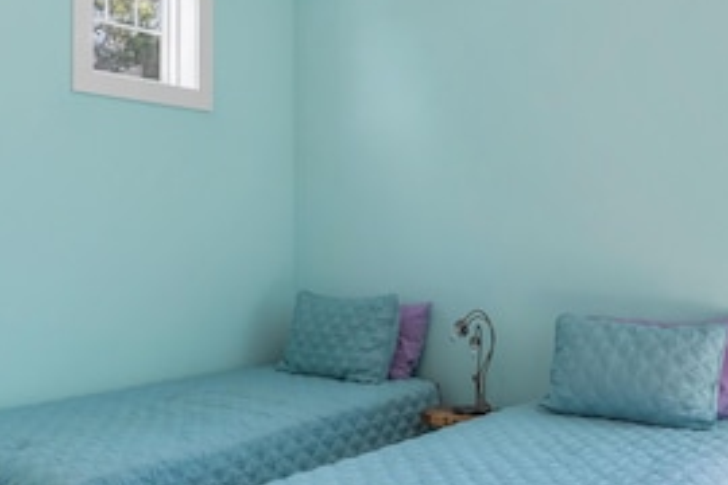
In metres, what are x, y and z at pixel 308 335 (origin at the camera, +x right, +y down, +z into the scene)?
(-0.23, 0.40, 3.77)

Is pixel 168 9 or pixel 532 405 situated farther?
pixel 168 9

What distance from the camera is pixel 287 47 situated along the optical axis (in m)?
4.30

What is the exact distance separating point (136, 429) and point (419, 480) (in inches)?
42.3

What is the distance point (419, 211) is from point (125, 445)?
1.73 metres

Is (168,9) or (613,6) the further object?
(168,9)

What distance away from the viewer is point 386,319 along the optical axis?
12.0 ft

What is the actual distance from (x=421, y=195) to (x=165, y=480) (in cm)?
182

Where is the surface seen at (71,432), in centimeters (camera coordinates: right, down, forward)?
(-90, 59, 275)

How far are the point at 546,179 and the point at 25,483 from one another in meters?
2.15

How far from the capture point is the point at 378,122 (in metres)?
3.99

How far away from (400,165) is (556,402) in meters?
1.41

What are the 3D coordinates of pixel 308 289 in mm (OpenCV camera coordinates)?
(-264, 229, 4263)

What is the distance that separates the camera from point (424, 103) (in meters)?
3.81

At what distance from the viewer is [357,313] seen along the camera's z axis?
12.1 feet

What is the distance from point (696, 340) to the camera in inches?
107

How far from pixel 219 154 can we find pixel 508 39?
4.55ft

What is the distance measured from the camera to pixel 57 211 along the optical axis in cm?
333

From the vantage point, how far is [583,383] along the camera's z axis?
284 cm

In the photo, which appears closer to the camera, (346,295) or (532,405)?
(532,405)

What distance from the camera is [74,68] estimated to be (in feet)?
11.1
